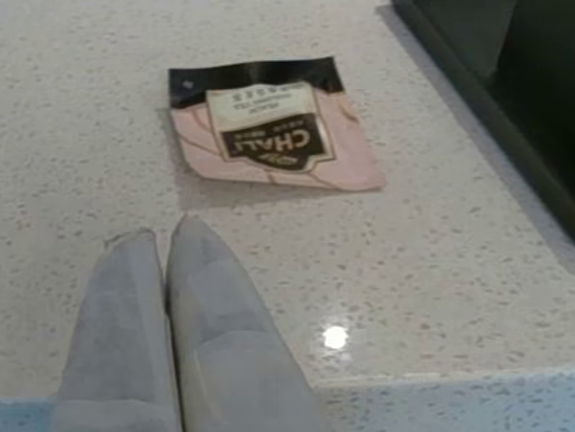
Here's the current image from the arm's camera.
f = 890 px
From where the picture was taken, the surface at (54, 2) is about 52.8 cm away.
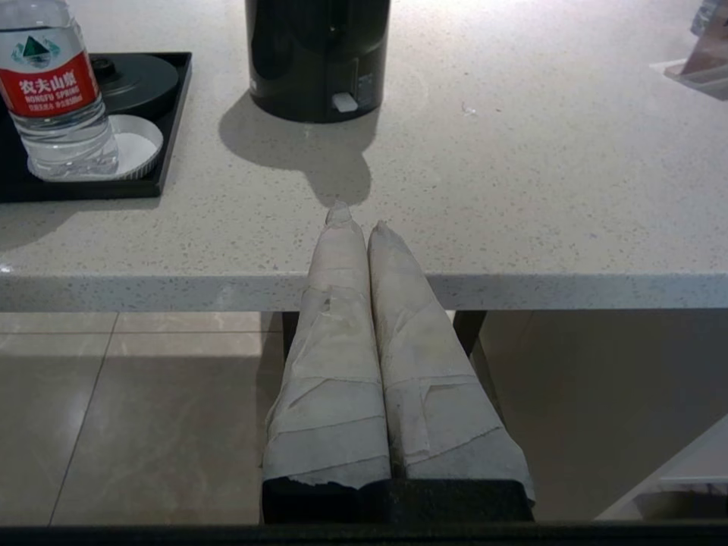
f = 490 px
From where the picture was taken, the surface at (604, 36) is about 65.9 cm away.
